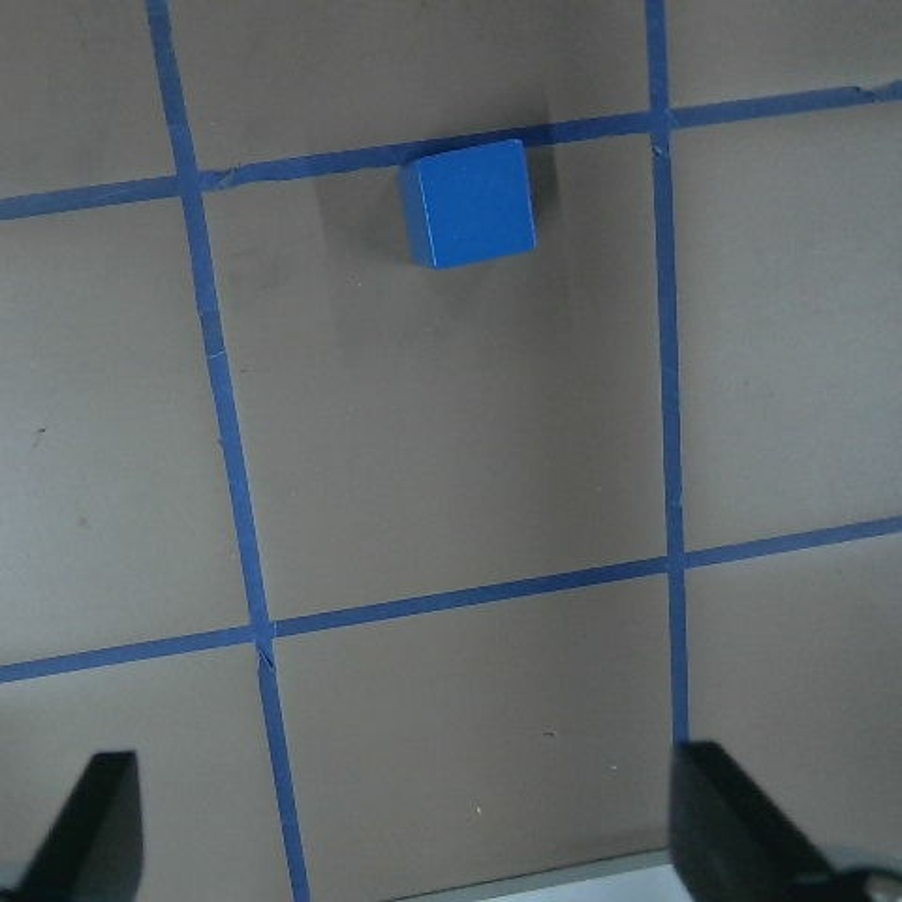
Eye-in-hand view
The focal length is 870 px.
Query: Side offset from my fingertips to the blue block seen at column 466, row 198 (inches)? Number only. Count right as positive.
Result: 1.8
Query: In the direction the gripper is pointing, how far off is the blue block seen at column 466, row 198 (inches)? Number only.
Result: 9.9
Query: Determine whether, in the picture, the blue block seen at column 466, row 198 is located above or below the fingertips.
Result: above
